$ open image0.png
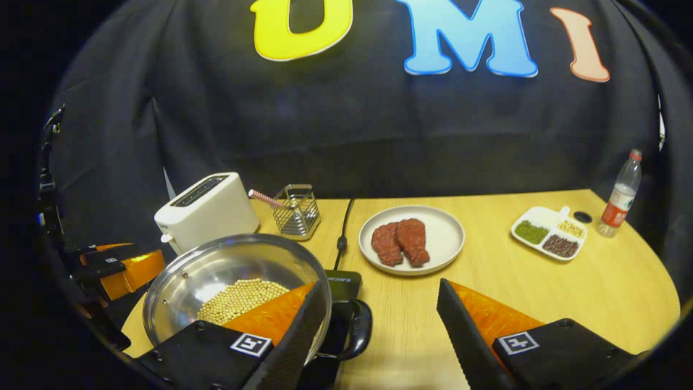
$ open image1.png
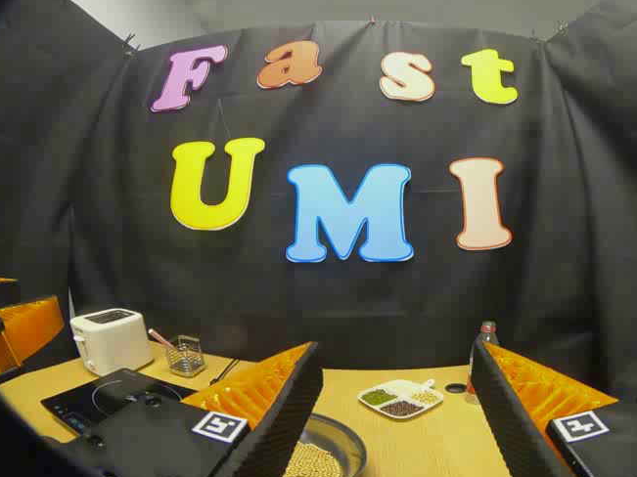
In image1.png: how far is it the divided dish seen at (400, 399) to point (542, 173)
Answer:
81.0cm
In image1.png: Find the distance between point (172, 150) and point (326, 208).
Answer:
61.3cm
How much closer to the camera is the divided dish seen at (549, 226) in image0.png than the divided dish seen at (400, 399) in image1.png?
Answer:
24.1cm
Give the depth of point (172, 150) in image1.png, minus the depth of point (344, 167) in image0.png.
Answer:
33.8cm
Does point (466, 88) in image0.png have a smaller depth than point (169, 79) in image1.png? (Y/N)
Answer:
Y
